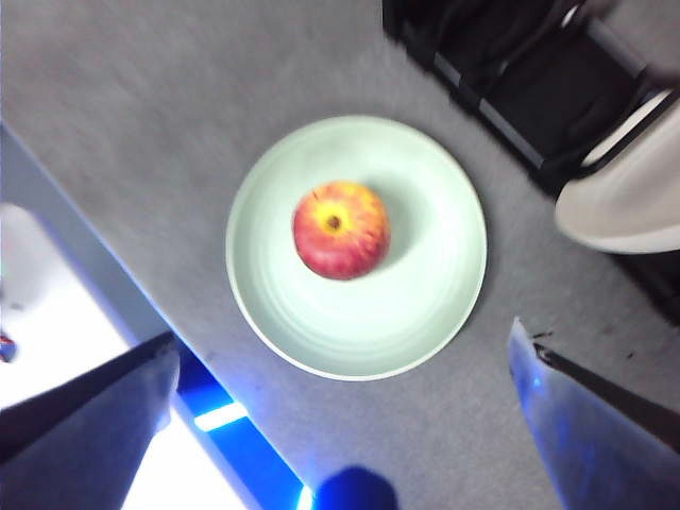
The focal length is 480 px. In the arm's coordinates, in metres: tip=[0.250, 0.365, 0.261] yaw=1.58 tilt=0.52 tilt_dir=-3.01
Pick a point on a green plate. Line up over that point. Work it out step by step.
Green plate: pixel (372, 326)
Where the gripper would land: (365, 330)
Gap right in the image ≈ 0.005 m
Gap up in the image ≈ 0.003 m
Image right, in the arm's axes = (cos(yaw), sin(yaw)) = (cos(1.58), sin(1.58)) = (-0.009, 1.000)
Image up, in the arm's axes = (-sin(yaw), cos(yaw)) = (-1.000, -0.009)
Move = gap right × image right + gap up × image up = 0.005 × (-0.009, 1.000) + 0.003 × (-1.000, -0.009) = (-0.003, 0.005) m
Goal = tip + move = (0.250, 0.365) + (-0.003, 0.005) = (0.247, 0.370) m
Length of the move = √((-0.003)² + 0.005²) = 0.006 m
Lined up already (within 0.02 m)? 0.006 < 0.02, so yes
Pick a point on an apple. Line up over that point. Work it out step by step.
Apple: pixel (341, 222)
Where the gripper would land: (365, 330)
Gap right in the image ≈ -0.016 m
Gap up in the image ≈ 0.072 m
Image right, in the arm's axes = (cos(yaw), sin(yaw)) = (cos(1.58), sin(1.58)) = (-0.009, 1.000)
Image up, in the arm's axes = (-sin(yaw), cos(yaw)) = (-1.000, -0.009)
Move = gap right × image right + gap up × image up = -0.016 × (-0.009, 1.000) + 0.072 × (-1.000, -0.009) = (-0.072, -0.017) m
Goal = tip + move = (0.250, 0.365) + (-0.072, -0.017) = (0.178, 0.348) m
Length of the move = √((-0.072)² + (-0.017)²) = 0.074 m
Lined up already (within 0.02 m)? 0.074 ≥ 0.02, so no
